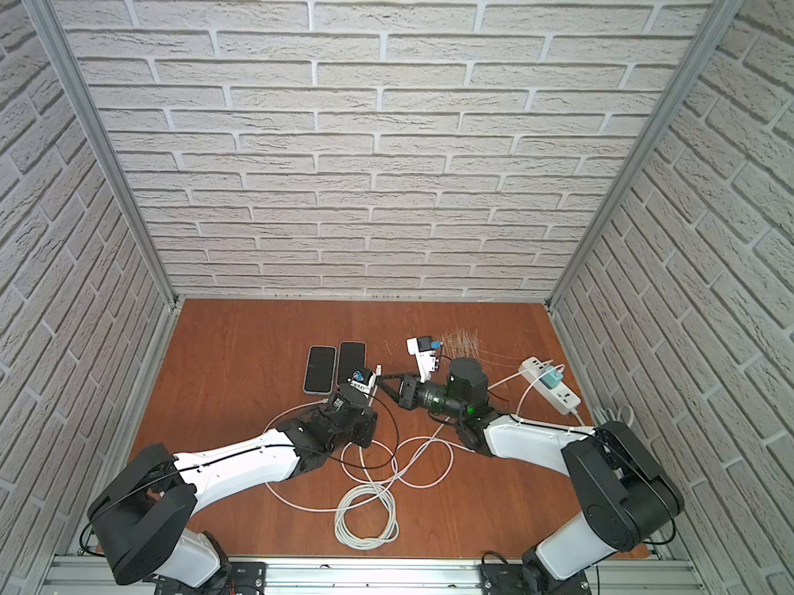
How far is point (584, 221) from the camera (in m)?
1.054
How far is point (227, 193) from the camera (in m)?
1.005
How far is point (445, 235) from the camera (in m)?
1.093
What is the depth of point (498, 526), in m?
0.827
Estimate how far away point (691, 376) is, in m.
0.775
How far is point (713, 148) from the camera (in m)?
0.733
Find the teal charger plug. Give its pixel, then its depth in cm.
(551, 379), 97.5 cm
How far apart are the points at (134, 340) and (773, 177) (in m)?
1.329
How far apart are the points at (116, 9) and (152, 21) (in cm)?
6.1
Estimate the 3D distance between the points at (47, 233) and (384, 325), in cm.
81.2
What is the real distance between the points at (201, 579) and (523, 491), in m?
0.661
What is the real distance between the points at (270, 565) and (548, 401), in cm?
74.8
